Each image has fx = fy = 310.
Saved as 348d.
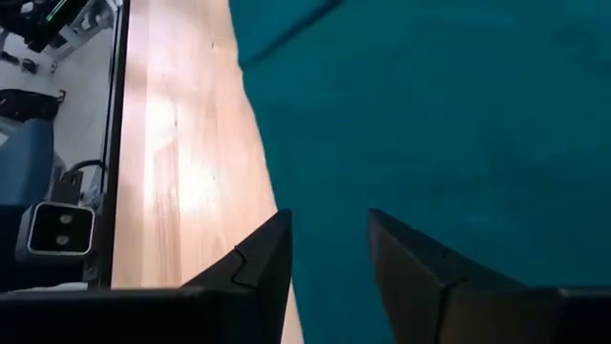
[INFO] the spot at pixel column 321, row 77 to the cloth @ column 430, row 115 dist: 7 centimetres.
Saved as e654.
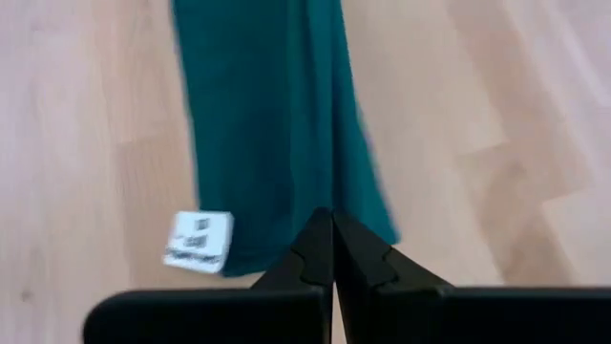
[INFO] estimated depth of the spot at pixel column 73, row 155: 22 centimetres.
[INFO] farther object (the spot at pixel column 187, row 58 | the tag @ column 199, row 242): The spot at pixel column 187, row 58.
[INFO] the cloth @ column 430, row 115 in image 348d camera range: 15 centimetres.
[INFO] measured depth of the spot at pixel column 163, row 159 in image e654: 22 centimetres.
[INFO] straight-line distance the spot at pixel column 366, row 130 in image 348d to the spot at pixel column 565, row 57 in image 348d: 9 centimetres.
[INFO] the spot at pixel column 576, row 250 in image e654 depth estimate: 21 centimetres.
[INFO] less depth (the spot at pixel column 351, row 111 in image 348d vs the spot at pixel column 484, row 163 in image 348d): The spot at pixel column 484, row 163 in image 348d.
